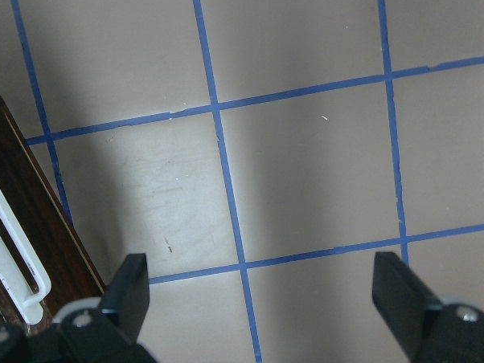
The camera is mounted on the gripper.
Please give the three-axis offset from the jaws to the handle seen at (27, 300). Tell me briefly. Should be 22.8cm left, 14.2cm down and 19.7cm forward.
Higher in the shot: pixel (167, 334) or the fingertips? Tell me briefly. In the shot, the fingertips appear higher than pixel (167, 334).
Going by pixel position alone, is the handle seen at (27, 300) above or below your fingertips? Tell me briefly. In the image, the handle seen at (27, 300) is below the fingertips.
